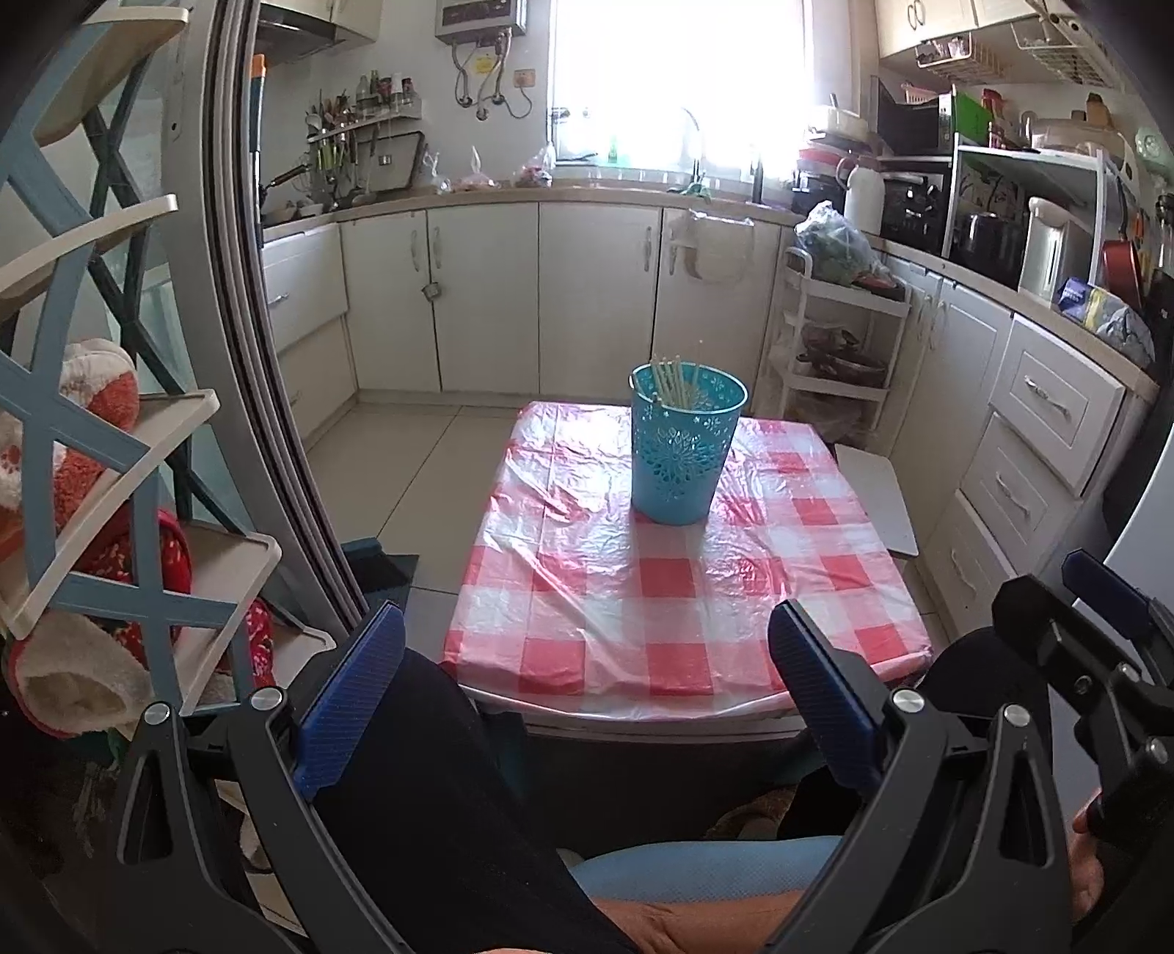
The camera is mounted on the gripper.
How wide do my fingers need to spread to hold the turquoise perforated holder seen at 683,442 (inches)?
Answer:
4 inches
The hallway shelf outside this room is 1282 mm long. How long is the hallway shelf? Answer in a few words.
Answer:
1282 mm
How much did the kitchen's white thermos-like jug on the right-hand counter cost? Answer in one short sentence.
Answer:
I can't tell its price from the photo.
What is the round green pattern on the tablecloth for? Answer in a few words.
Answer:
The pattern is red and white checks.
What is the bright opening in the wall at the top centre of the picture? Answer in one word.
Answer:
Window
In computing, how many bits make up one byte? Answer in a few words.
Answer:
Eight bits
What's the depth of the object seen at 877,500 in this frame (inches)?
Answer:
32 inches
